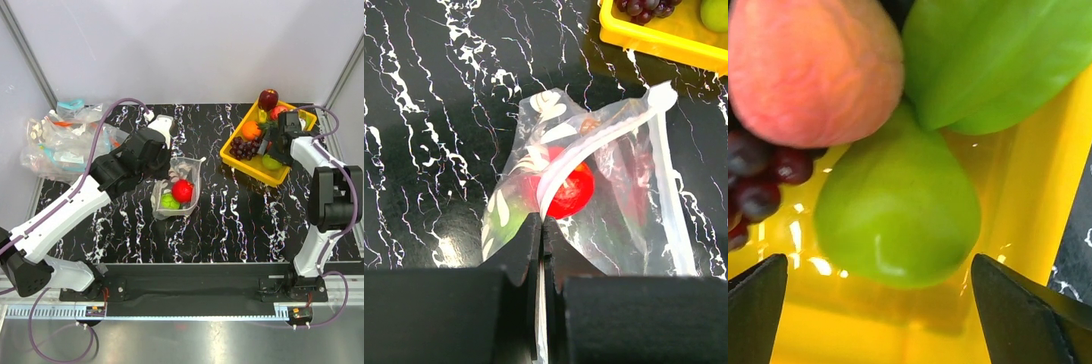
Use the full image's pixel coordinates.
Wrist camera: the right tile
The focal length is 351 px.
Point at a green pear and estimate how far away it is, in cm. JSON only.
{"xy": [897, 218], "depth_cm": 13.1}
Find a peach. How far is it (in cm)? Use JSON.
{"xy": [812, 67], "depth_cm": 10.8}
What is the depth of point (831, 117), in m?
0.116
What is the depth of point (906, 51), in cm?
13.2
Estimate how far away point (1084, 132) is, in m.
0.121
